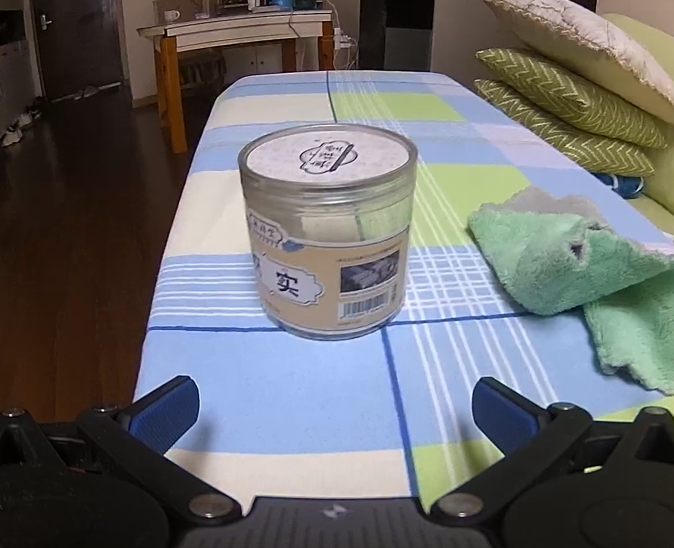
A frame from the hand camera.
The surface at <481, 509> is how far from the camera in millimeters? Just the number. 59
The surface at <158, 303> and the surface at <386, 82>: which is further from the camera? surface at <386, 82>
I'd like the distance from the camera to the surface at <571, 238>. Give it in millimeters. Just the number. 185
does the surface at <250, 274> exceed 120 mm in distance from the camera Yes
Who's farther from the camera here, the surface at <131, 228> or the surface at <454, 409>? surface at <131, 228>
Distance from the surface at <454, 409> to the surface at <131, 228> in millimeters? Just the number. 1674
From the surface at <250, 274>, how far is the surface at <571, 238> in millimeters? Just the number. 186
